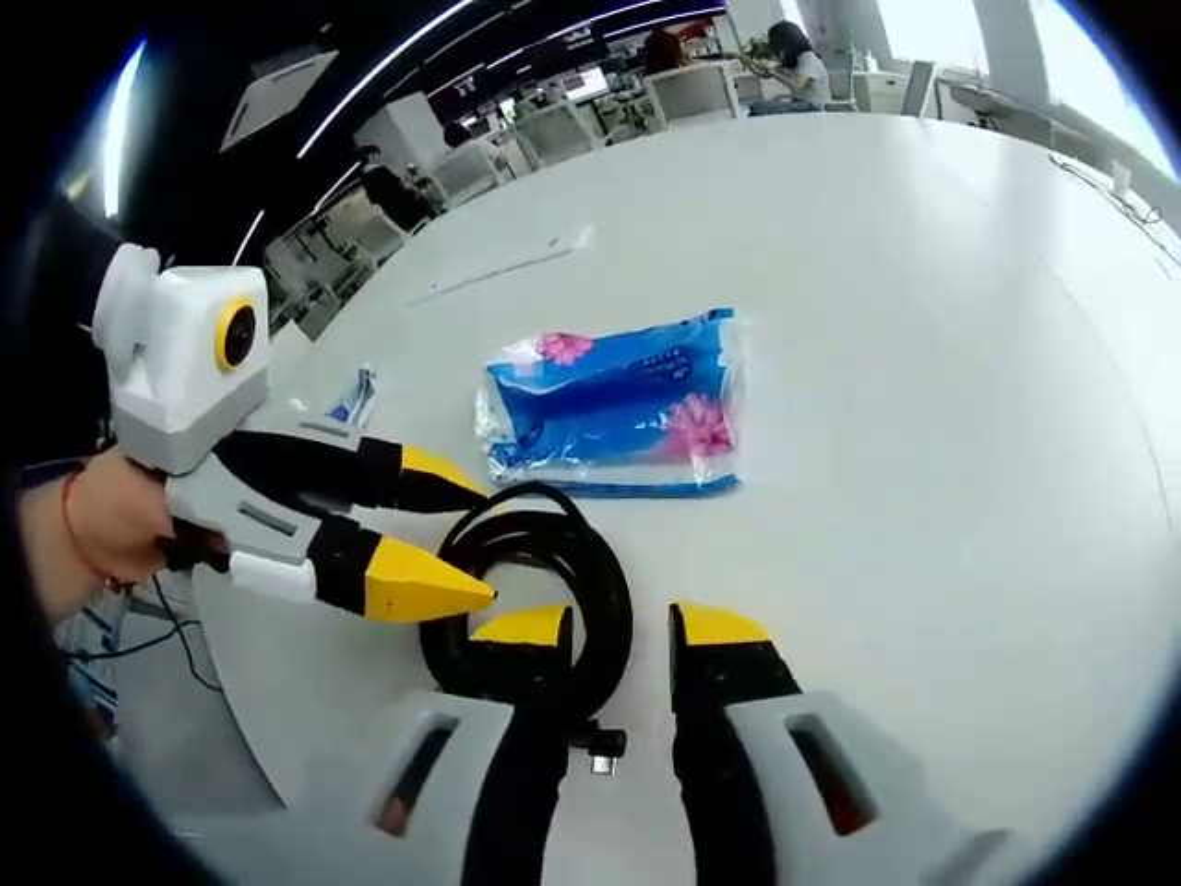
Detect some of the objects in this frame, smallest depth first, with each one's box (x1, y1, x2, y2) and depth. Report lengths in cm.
- clear plastic wrapper: [476, 308, 744, 497], 17.9 cm
- small blue packet: [325, 365, 376, 428], 36.1 cm
- white office chair: [513, 102, 607, 168], 185.0 cm
- white office chair: [428, 140, 504, 209], 227.9 cm
- white office chair: [328, 188, 410, 264], 386.6 cm

